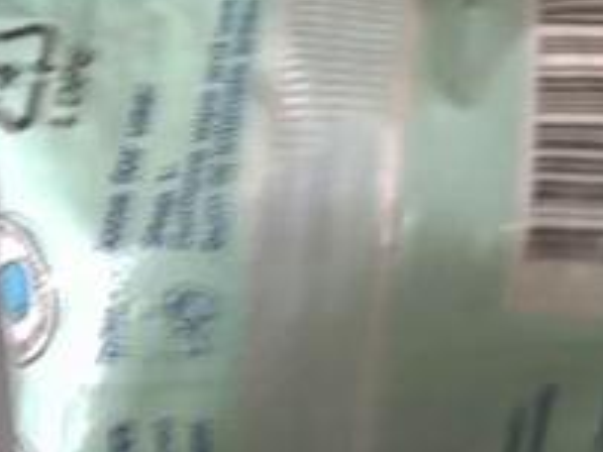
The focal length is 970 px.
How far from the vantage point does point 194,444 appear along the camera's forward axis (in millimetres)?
73

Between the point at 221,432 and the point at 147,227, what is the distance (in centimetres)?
1.7

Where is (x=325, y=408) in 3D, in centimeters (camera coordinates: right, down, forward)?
(0.2, 1.4, 7.3)

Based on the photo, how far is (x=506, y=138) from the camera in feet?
0.24

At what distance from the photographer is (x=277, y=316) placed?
0.242ft

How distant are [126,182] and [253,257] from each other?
12 millimetres

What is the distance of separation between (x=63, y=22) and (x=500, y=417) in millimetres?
48

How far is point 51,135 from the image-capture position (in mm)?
78

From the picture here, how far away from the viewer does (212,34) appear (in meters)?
0.08

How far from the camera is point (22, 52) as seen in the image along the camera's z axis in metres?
0.08

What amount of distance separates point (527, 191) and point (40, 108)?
3.9cm

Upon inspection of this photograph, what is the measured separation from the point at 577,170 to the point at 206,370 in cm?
3.2

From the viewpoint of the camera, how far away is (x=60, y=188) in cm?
7.7

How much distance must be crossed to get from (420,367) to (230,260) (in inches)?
0.66

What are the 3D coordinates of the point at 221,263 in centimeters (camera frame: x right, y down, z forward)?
(-0.6, 0.3, 7.4)

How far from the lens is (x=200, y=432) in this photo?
7.3 cm

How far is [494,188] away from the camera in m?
0.07

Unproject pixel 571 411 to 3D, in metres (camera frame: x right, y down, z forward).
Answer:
(0.021, 0.014, 0.073)
